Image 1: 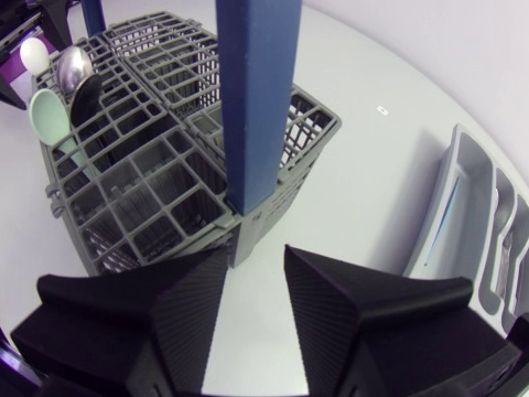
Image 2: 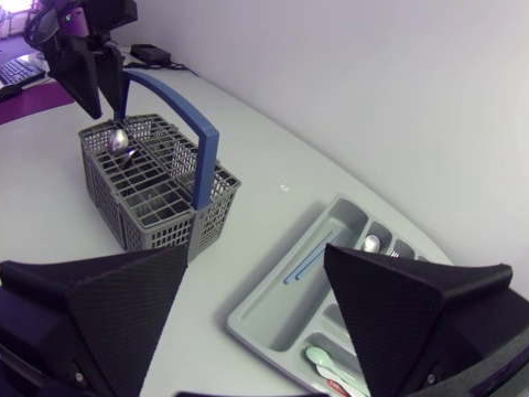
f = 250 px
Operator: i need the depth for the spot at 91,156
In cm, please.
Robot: 26.2 centimetres.
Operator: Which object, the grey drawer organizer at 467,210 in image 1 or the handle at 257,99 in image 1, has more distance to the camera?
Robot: The grey drawer organizer.
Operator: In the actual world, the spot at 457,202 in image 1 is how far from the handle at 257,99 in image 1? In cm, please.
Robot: 35.3 centimetres.
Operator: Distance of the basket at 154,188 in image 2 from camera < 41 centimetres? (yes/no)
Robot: Yes.
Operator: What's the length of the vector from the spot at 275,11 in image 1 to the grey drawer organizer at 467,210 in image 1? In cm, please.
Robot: 36.4 centimetres.
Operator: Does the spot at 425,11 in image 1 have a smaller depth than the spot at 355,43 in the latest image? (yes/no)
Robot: Yes.
